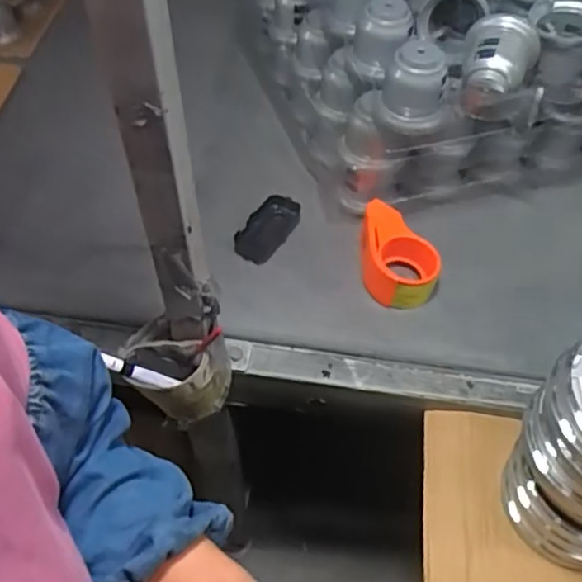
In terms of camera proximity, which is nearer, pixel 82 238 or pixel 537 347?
pixel 537 347

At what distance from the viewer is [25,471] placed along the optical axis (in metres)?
0.27

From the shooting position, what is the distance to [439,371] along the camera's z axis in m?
0.75

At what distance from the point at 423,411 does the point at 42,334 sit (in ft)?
1.57

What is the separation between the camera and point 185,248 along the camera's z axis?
561mm

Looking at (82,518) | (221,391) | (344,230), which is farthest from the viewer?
(344,230)

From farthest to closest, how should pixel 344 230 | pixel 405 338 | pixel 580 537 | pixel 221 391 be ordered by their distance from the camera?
pixel 344 230, pixel 405 338, pixel 221 391, pixel 580 537

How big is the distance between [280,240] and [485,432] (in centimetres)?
36.1

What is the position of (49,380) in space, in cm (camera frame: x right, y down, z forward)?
(-14.0, 5.2, 36.6)

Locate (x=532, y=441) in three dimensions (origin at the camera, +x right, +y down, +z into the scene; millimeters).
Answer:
(231, 144, 594)

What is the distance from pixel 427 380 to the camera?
0.73 metres

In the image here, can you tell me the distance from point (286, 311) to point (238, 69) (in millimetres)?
536

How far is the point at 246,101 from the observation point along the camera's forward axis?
107.3 centimetres

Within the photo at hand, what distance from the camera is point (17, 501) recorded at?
26.8 cm

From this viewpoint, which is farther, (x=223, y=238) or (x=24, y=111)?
(x=24, y=111)

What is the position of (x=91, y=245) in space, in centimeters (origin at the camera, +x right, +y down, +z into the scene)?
(-26.9, -6.1, 84.6)

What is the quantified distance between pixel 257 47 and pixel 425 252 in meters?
0.55

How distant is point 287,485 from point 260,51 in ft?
2.82

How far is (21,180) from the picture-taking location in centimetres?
88.5

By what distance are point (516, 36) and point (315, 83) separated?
0.31 metres

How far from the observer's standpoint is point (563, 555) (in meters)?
0.62

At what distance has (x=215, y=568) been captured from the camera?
368 mm

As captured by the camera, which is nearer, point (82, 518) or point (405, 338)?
point (82, 518)
